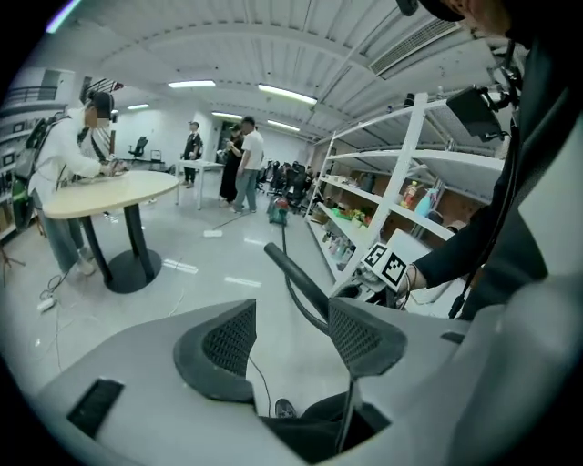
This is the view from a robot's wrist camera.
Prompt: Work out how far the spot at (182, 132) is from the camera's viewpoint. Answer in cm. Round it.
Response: 351 cm

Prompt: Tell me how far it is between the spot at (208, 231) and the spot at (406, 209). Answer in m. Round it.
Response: 2.08 m

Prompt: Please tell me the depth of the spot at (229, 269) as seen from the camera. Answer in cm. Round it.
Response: 128 cm

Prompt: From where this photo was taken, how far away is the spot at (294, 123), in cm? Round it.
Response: 459 cm

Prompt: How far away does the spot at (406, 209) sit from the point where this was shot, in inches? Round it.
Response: 32 in

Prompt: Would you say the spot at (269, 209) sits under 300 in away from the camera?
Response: yes

